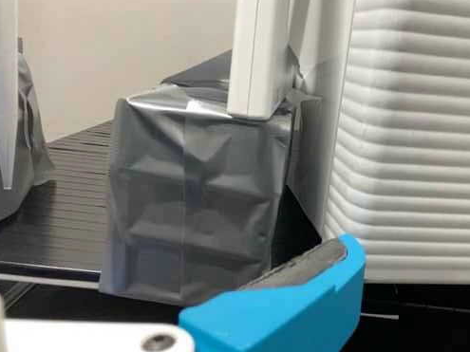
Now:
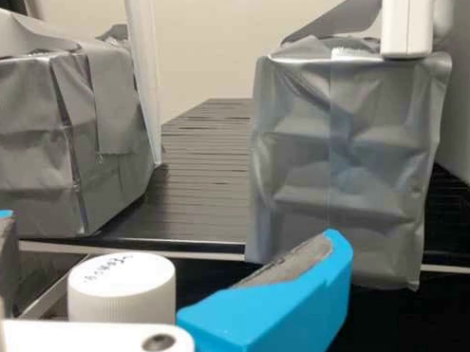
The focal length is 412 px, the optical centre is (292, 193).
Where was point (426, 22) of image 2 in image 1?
[266, 91]
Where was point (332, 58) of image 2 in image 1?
[187, 109]
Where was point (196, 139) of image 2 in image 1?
[95, 157]
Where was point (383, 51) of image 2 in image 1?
[229, 111]
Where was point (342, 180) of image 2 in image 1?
[195, 220]
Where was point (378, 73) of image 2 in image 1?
[228, 127]
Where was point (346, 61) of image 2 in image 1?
[198, 113]
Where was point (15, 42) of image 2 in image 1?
out of view
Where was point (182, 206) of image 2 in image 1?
[55, 228]
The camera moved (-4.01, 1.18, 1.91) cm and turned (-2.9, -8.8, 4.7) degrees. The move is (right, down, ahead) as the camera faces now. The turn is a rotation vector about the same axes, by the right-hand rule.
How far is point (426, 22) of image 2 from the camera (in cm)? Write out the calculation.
In image 1: (266, 91)
Lens distortion: small
With the camera's turn undone = (266, 91) rotated by (2.9, 8.8, -4.7) degrees = (320, 68)
Parallax in x = 320 - 426 = -106 px
Pixels from centre = 320 - 292 = 28 px
Depth = (focal length · move right - pixels from centre · move ahead) / parallax = (412 · (-4.01) - 28 · 1.91) / (-106) = (-1652.12 - 53.48) / (-106) = -1705.6 / (-106) = 16.1 cm
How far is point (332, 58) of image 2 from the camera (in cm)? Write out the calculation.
In image 1: (187, 109)
Lens distortion: small
With the camera's turn undone = (187, 109) rotated by (2.9, 8.8, -4.7) degrees = (244, 96)
Parallax in x = 244 - 332 = -88 px
Pixels from centre = 244 - 292 = -48 px
Depth = (focal length · move right - pixels from centre · move ahead) / parallax = (412 · (-4.01) - (-48) · 1.91) / (-88) = (-1652.12 - (-91.68)) / (-88) = -1560.44 / (-88) = 17.7 cm
